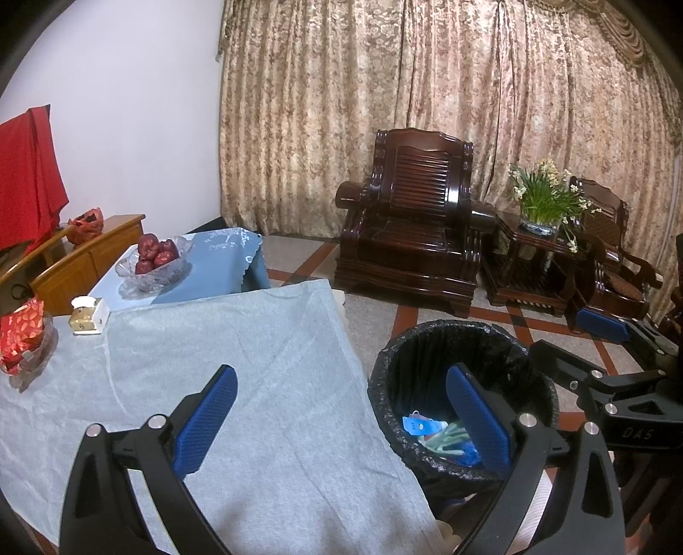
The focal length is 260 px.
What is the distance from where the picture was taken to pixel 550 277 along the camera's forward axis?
157.7cm

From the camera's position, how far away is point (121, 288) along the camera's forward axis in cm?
61.4

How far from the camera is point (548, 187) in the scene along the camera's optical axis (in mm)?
1037

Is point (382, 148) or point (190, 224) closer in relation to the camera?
point (382, 148)

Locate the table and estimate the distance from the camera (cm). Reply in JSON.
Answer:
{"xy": [255, 341], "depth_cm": 47.3}

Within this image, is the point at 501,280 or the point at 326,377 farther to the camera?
the point at 501,280

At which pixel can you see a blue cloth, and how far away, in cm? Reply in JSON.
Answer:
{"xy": [217, 265], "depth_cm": 75.5}

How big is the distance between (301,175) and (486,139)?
153.7 cm

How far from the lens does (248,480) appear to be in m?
0.251

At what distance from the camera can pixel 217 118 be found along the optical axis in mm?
1923

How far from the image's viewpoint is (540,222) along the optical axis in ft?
3.937

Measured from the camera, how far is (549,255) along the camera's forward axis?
1.650m

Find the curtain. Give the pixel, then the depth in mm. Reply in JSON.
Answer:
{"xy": [427, 86], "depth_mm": 1380}

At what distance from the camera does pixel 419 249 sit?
1272 mm

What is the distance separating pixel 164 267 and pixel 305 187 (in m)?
1.754

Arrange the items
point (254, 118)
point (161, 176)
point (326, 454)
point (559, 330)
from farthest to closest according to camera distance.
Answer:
point (254, 118)
point (161, 176)
point (559, 330)
point (326, 454)

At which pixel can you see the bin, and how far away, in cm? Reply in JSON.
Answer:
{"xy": [427, 354], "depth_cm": 49.8}

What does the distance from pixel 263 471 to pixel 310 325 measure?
28.8cm

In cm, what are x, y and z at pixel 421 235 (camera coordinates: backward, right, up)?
(-144.1, 46.2, 31.4)

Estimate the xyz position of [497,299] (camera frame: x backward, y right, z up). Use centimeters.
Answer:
(-142.7, 96.8, -5.5)

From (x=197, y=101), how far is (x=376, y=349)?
2.451 meters

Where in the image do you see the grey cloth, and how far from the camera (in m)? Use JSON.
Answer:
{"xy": [239, 363], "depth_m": 0.423}
